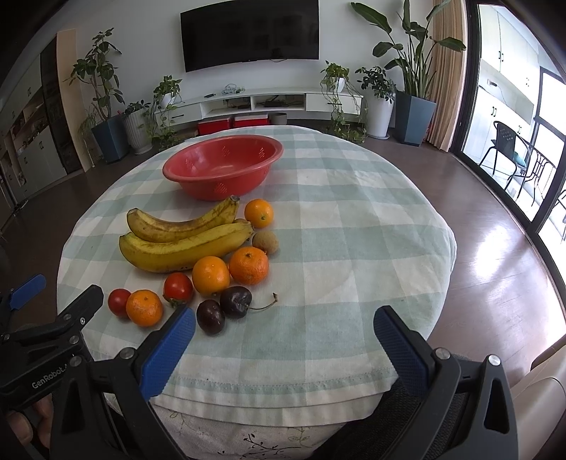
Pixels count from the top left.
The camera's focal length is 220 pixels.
Prompt: Camera-to-red perforated bowl at <223, 165> range?
Response: The depth is 389 mm.

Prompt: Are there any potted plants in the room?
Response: Yes, several potted plants.

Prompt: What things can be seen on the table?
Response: A red bowl, two bananas or plantains, several orange citrus fruits, small red fruits, dark cherry-like fruits and a small round tan fruit sit on a checked tablecloth.

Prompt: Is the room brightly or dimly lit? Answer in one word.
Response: Brightly

